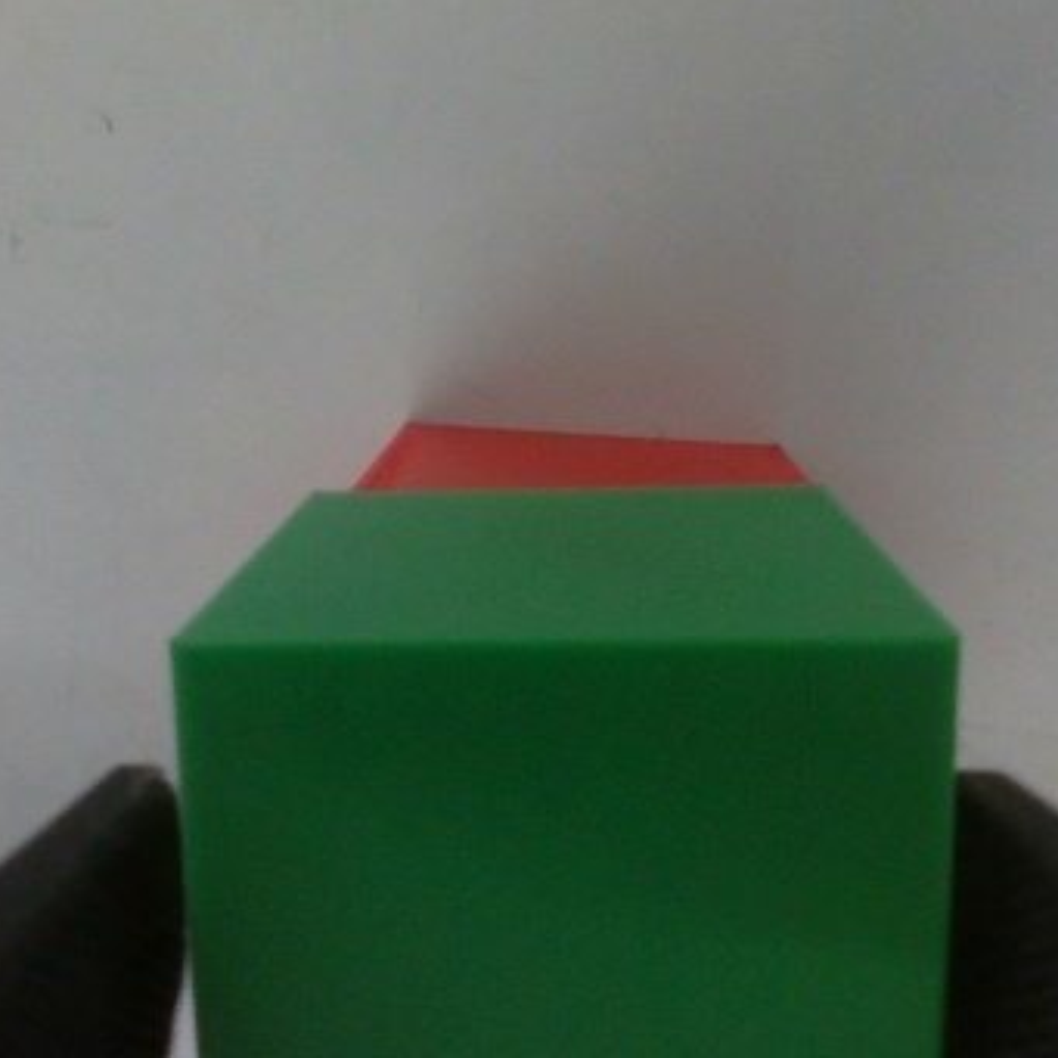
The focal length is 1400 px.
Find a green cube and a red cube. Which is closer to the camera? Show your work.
Green cube: at (566, 795), depth: about 9.7 cm
Red cube: at (581, 460), depth: about 17.9 cm
Depths: 9.7 < 17.9
Closer: green cube
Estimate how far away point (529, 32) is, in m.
0.173
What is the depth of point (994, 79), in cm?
17.0
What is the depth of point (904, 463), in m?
0.181
